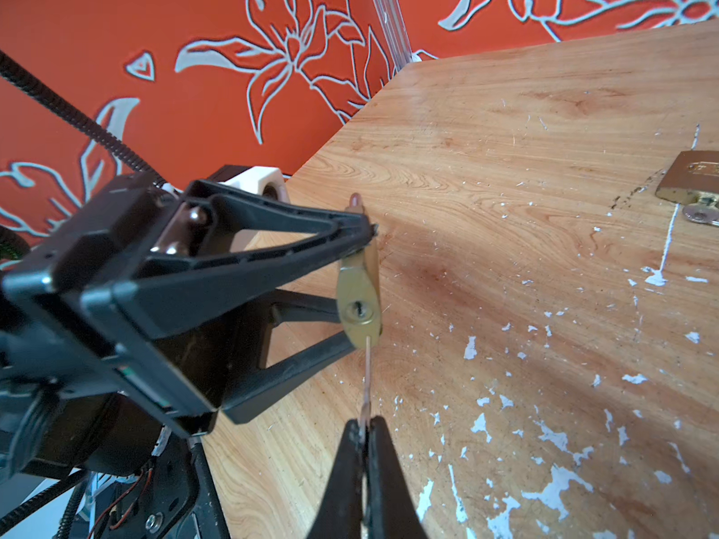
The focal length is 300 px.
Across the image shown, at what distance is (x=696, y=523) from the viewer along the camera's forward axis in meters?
0.15

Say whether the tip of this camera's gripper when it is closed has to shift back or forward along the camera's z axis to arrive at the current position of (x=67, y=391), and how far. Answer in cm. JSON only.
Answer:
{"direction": "forward", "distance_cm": 2.7}

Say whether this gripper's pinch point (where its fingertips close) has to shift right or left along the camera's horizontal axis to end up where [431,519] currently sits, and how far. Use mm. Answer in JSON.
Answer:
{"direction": "right", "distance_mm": 46}

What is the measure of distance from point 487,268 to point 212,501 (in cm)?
32.0

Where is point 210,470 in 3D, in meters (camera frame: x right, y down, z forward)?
(-0.141, 0.178, 0.296)

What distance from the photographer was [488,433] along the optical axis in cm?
21.1

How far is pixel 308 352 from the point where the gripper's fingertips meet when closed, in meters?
0.06

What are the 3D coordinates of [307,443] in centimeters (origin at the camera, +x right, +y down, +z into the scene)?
(-4.5, 14.1, 26.8)

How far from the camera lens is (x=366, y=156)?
523 mm

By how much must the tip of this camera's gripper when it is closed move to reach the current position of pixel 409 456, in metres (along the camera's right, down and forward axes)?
(0.036, 0.081, 0.129)

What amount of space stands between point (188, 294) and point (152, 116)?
547mm

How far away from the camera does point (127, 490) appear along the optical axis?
0.31 meters

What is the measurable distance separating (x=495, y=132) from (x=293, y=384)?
1.324 feet

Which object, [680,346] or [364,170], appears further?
[364,170]

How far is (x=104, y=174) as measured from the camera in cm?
48.5

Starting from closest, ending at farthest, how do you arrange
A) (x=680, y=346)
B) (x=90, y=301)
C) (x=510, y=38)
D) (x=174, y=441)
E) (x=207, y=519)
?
1. (x=90, y=301)
2. (x=680, y=346)
3. (x=207, y=519)
4. (x=174, y=441)
5. (x=510, y=38)

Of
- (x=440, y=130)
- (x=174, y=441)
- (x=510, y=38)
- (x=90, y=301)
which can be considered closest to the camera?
(x=90, y=301)

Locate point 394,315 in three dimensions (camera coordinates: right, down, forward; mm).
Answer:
(35, 43, 304)

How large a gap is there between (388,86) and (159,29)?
426 millimetres

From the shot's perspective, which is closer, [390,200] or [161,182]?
[161,182]

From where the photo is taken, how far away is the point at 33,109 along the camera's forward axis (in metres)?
0.41

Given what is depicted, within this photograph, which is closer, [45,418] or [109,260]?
[109,260]

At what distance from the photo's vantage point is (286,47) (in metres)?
0.58

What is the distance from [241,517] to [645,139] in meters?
0.49

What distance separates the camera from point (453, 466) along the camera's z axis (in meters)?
0.21

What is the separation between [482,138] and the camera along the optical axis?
40.5cm

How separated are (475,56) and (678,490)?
0.64 metres
